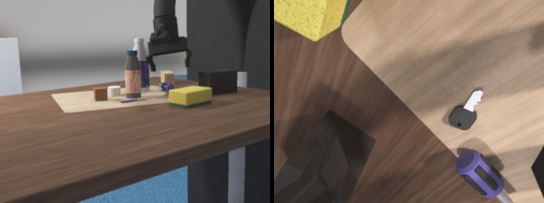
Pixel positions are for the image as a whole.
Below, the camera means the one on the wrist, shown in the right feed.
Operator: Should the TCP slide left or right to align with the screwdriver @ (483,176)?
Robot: Right.
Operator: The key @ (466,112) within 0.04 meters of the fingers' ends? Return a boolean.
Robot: False
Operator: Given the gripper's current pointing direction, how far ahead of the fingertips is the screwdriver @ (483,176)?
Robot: 0.038 meters.
